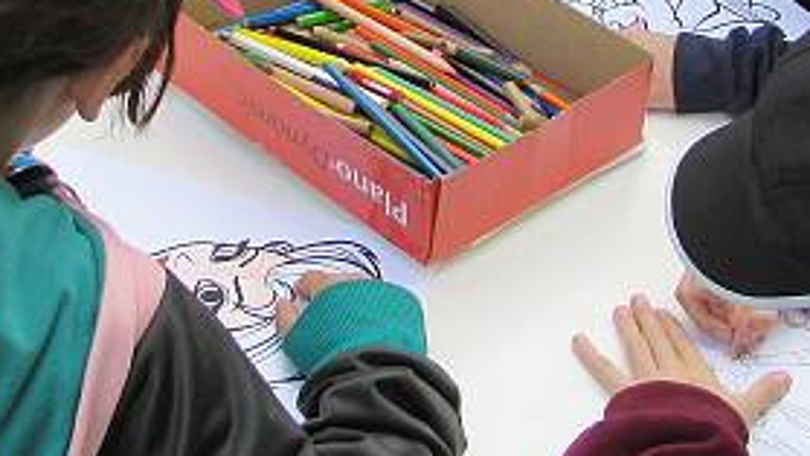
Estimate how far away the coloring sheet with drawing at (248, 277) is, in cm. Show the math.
Edges: (42, 156), (296, 406)
True span across the line of sight ≈ 35.5 cm
Apparent span = √((296 - 42)² + (406 - 156)²) = 356 px
Focal length ≈ 1560 px
Depth = focal length × true span / apparent span = 1560 × 35.5 / 356 = 155.6 cm
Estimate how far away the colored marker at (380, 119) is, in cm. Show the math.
Edges: (325, 65), (445, 175)
True span across the line of sight ≈ 17.2 cm
Apparent span = √((445 - 325)² + (175 - 65)²) = 163 px
Depth = focal length × true span / apparent span = 1560 × 17.2 / 163 = 164.6 cm
